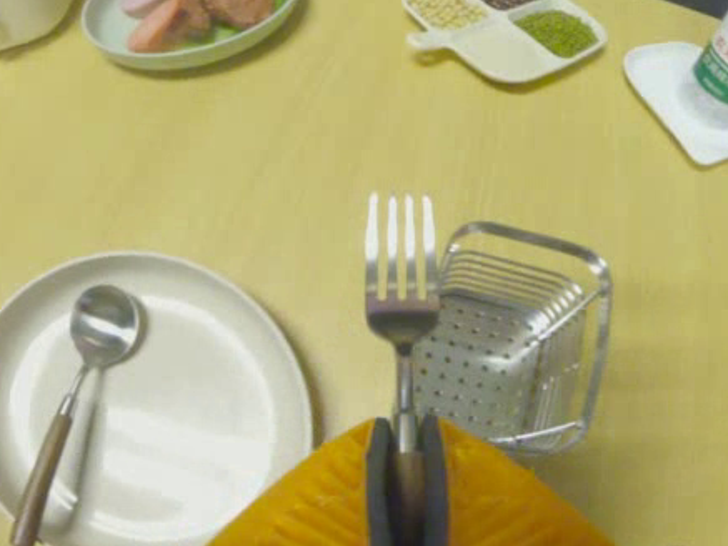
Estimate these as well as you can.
Between the point at (232, 263) and the point at (107, 95), the lens is nearest to the point at (232, 263).
In the comparison between the point at (593, 127) and the point at (455, 310), the closer to the camera is the point at (455, 310).
The point at (332, 325) and the point at (232, 263) are 7.9 cm apart.
The distance from the camera to the point at (332, 325) comes out to 32.4 cm.
